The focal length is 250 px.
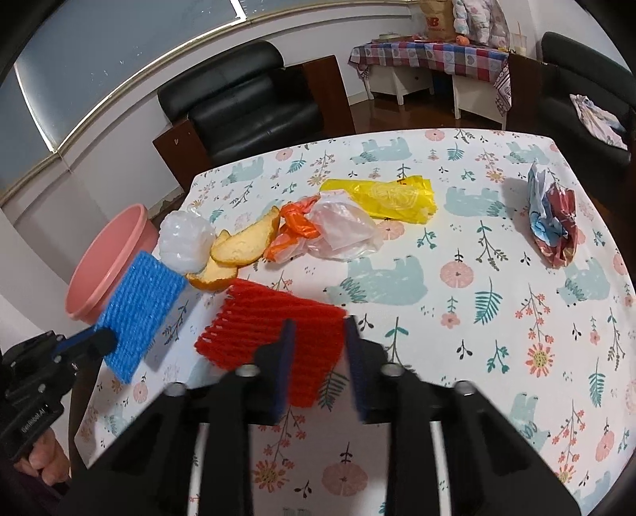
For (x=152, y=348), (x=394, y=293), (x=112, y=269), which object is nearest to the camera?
(x=394, y=293)

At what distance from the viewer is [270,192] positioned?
0.854 ft

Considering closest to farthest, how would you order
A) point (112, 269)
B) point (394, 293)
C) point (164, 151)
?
1. point (394, 293)
2. point (112, 269)
3. point (164, 151)

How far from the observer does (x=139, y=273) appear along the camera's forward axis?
0.451 feet

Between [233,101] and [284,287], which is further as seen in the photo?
[233,101]

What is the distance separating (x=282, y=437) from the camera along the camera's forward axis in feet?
0.36

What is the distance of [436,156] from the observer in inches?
8.59

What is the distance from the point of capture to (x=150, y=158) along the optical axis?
4.324 feet

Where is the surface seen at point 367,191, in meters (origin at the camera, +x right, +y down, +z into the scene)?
(0.036, -0.053, 0.178)

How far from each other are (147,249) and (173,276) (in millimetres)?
192

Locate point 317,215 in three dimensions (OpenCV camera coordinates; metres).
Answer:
(-0.001, -0.029, 0.152)

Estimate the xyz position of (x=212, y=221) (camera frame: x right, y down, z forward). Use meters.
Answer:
(-0.123, -0.046, 0.263)

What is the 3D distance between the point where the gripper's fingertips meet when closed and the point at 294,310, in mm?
18

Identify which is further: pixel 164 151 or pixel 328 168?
pixel 164 151

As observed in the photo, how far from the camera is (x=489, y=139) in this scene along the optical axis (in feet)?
0.67

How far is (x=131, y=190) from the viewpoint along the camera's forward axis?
4.473ft

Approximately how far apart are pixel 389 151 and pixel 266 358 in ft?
0.79

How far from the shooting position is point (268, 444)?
0.355 ft

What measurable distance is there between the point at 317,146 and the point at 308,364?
0.821 feet

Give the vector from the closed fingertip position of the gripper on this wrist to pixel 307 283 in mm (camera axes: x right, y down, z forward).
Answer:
(-9, -21, 43)

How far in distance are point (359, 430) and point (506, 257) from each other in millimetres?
145

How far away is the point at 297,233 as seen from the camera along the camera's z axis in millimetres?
159

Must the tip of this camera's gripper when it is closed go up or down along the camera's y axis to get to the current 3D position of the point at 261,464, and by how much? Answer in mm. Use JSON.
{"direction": "down", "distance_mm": 78}

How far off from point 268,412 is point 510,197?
23.1cm

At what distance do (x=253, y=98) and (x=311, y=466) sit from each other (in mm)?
1558

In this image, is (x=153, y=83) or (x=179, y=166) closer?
(x=179, y=166)

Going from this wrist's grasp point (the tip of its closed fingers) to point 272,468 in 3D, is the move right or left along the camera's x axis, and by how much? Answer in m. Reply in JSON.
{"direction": "left", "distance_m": 0.027}
